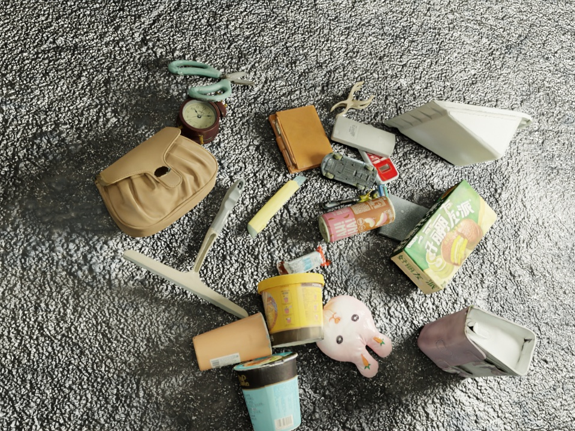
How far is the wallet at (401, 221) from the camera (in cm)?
116.1
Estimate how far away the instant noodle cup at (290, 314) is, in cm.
97.5
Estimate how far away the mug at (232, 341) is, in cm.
95.0
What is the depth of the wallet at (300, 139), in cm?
113.2
